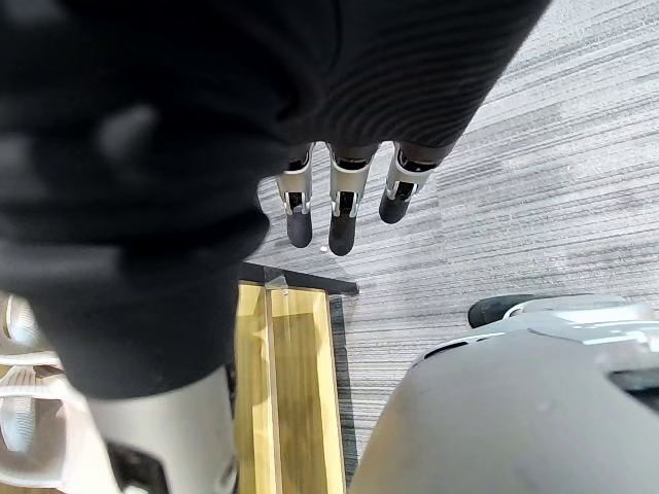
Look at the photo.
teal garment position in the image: Not in this picture.
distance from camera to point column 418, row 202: 583 mm.
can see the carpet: Yes.
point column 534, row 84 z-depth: 512 mm.
